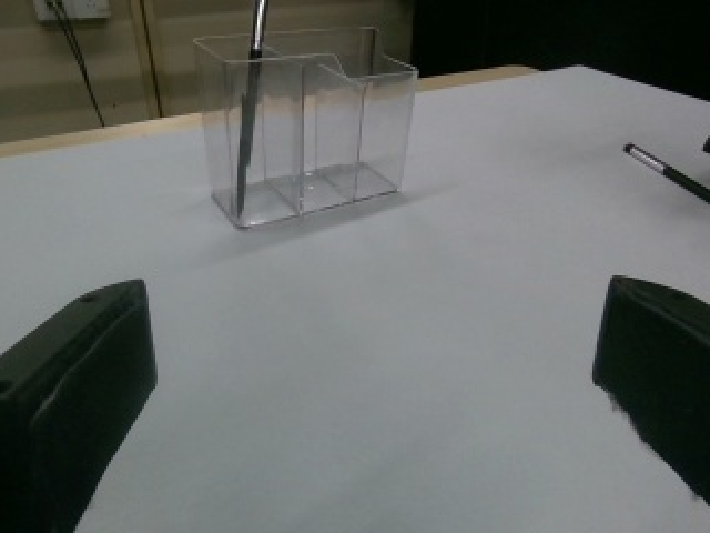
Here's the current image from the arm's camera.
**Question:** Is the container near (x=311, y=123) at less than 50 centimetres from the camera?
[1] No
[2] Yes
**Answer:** [2] Yes

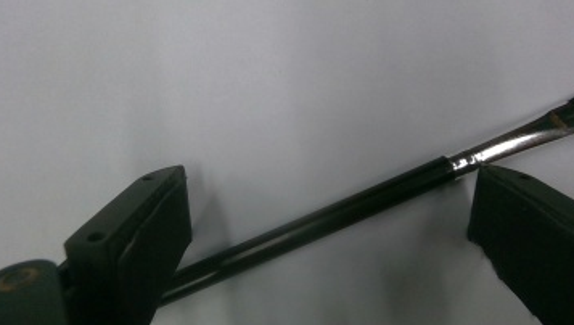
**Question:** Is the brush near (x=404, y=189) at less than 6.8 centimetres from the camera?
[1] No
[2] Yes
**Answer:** [1] No

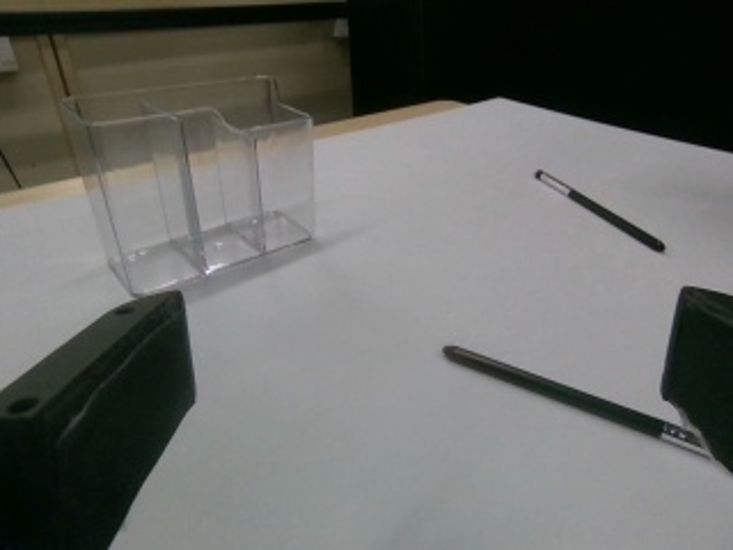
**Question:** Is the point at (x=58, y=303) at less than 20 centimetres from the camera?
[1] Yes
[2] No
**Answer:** [2] No

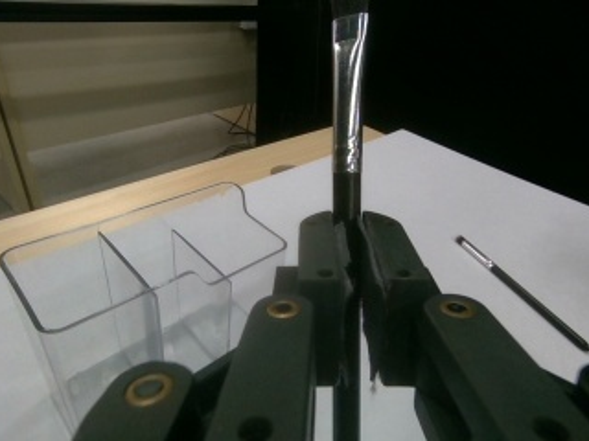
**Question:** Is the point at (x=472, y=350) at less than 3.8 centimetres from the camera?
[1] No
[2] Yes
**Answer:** [1] No

